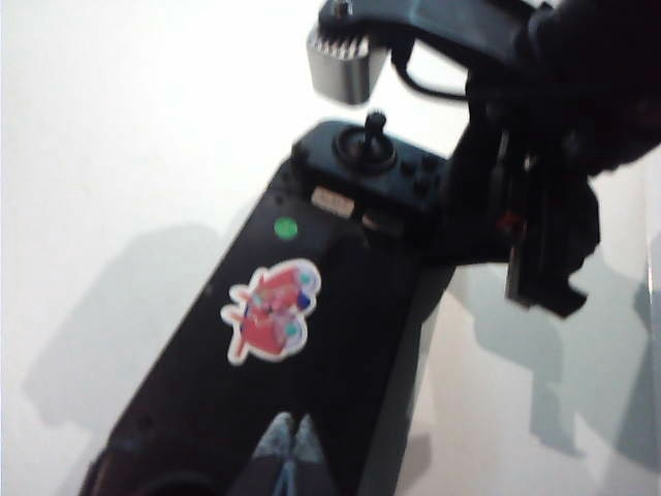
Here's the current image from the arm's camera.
How wide is the cartoon sticker, so I know how far to open the claw?
1. 1.0 cm
2. 6.6 cm
3. 1.9 cm
4. 3.6 cm
4
Guess how far the cartoon sticker is from the lens.
1. 31.1 cm
2. 18.3 cm
2
